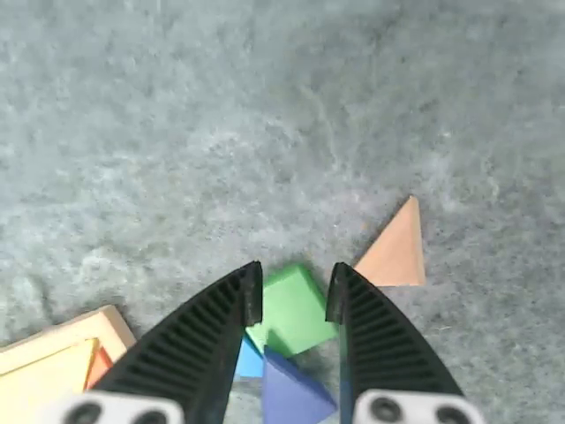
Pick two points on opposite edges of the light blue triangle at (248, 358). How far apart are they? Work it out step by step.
Real size ≈ 1.7 cm
Endpoints: (248, 376), (250, 339)
Size in the image = √((250 − 248)² + (376 − 339)²) = 37 px
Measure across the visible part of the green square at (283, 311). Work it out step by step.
Real size ≈ 3.6 cm
Endpoints: (268, 278), (302, 351)
Size in the image = √((302 − 268)² + (351 − 278)²) = 81 px
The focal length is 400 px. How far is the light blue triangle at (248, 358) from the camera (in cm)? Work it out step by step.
Depth = focal length × real size ÷ size in the image = 400 × 1.7 ÷ 37 = 18.4 cm
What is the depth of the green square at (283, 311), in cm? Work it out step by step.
Depth = focal length × real size ÷ size in the image = 400 × 3.6 ÷ 81 = 17.8 cm
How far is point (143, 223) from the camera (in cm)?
17.6
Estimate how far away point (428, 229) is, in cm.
16.3
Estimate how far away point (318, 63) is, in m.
0.151
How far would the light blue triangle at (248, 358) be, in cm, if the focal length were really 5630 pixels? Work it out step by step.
Depth = focal length × real size ÷ size in the image = 5630 × 1.7 ÷ 37 = 258.7 cm
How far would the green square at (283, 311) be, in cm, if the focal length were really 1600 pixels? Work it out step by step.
Depth = focal length × real size ÷ size in the image = 1600 × 3.6 ÷ 81 = 71.1 cm
